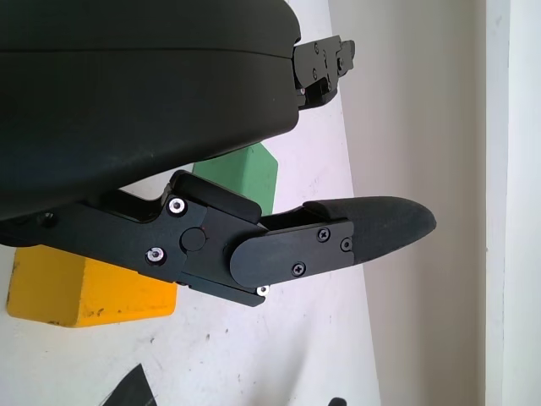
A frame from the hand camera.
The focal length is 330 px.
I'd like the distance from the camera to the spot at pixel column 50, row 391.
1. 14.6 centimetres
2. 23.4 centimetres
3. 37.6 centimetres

1

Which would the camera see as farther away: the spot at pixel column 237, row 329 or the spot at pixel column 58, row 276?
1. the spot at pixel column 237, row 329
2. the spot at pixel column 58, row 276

1

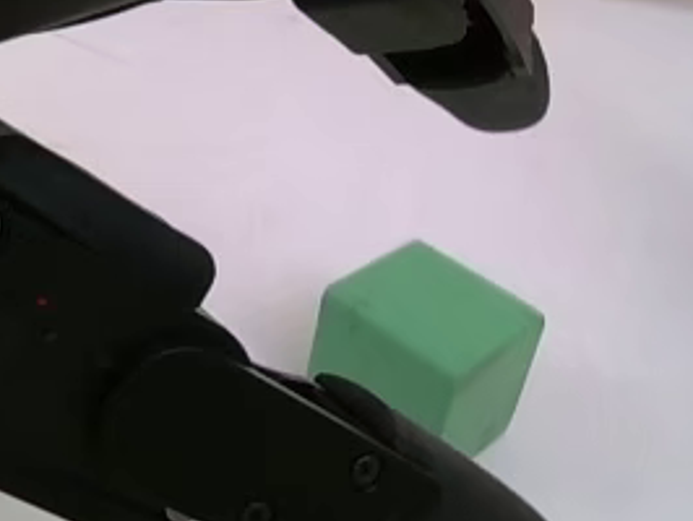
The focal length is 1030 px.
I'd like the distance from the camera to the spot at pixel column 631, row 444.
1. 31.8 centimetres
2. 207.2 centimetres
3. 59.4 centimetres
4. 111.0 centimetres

1

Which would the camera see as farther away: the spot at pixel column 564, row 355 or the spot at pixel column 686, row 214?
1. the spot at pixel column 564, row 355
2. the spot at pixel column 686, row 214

2

